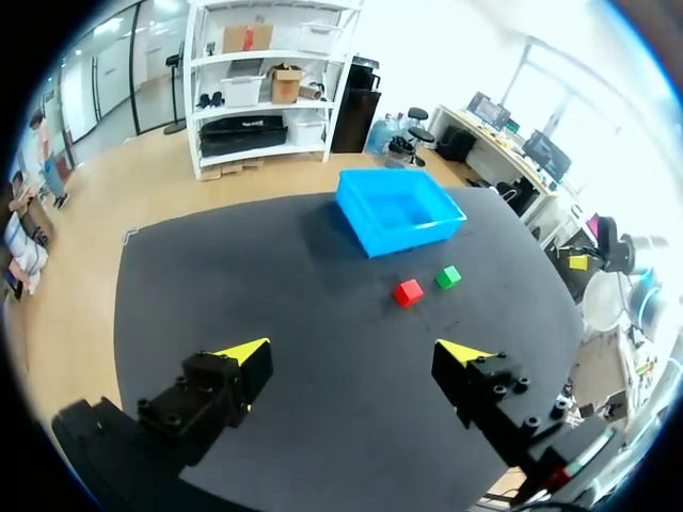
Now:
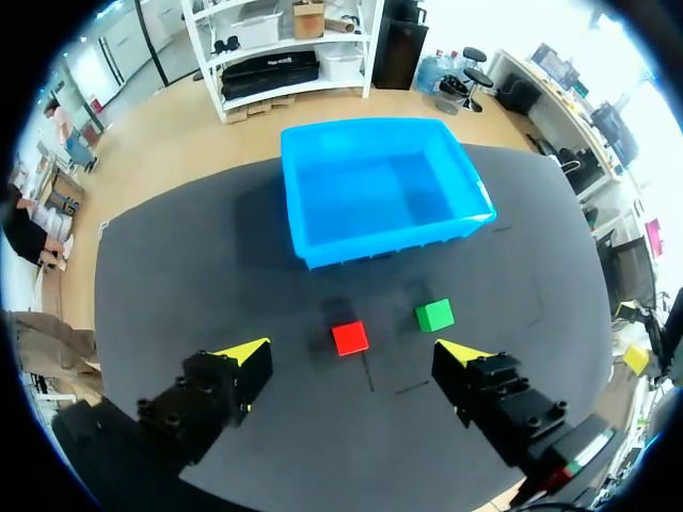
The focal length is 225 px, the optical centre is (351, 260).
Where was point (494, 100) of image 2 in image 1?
[435, 153]
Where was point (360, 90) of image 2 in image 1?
[320, 154]
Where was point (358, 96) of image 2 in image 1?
[318, 160]
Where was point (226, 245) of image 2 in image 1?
[299, 245]
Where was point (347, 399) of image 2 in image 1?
[417, 338]
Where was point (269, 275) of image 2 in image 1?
[341, 263]
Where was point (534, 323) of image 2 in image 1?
[506, 285]
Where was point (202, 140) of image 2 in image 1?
[177, 194]
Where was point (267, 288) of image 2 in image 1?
[341, 271]
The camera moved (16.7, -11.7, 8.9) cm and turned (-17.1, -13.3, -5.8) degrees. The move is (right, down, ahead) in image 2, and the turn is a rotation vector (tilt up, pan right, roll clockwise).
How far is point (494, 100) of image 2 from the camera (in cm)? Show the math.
In image 1: (435, 153)
Lens distortion: too large to triangulate
Estimated depth ≈ 170.1 cm
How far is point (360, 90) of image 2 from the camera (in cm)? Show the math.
In image 1: (320, 154)
Lens distortion: too large to triangulate
Estimated depth ≈ 143.6 cm
